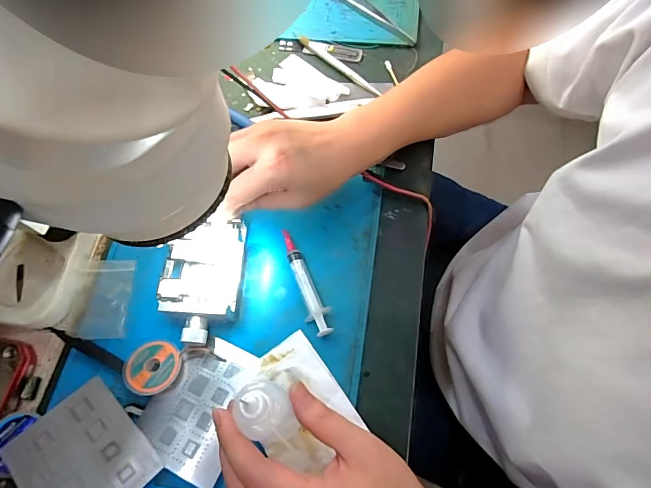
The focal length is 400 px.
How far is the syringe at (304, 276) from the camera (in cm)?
35.4
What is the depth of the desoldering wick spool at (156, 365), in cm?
32.8
